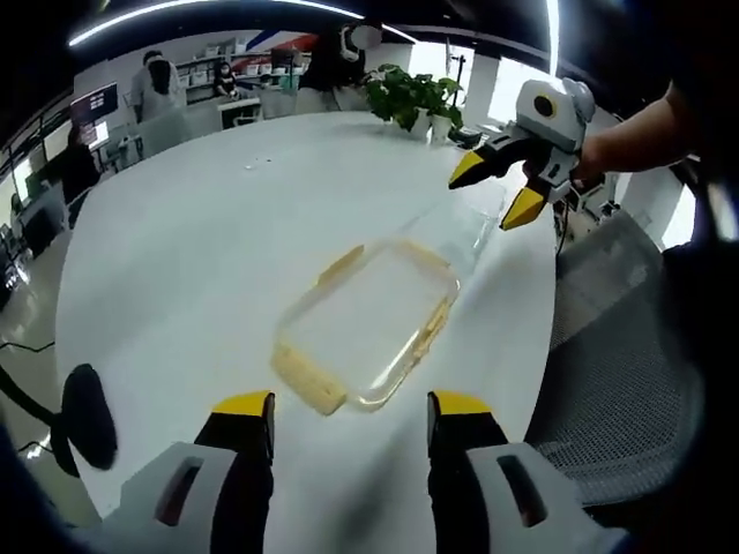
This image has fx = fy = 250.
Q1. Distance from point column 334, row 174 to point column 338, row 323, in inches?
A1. I get 12.9in.

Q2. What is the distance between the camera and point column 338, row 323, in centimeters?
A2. 20.6cm.

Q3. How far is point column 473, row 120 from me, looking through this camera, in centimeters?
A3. About 435.0cm from the camera.

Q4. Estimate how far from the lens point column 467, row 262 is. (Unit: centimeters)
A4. It's roughly 28.7cm from the lens.

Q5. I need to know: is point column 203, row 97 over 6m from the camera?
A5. no

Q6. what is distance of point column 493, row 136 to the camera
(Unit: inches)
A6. 8.3in from the camera.

